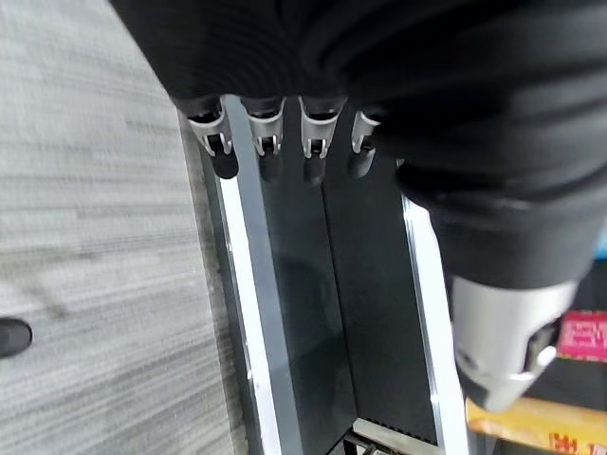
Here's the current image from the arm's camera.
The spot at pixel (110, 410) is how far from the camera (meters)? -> 0.59 m
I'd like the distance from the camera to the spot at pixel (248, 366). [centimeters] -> 66 cm
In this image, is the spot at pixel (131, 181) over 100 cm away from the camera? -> no
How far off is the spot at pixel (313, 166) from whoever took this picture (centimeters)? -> 18 cm
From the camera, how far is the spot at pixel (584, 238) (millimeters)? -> 49 mm
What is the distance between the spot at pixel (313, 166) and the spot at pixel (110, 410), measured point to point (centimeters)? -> 67 cm
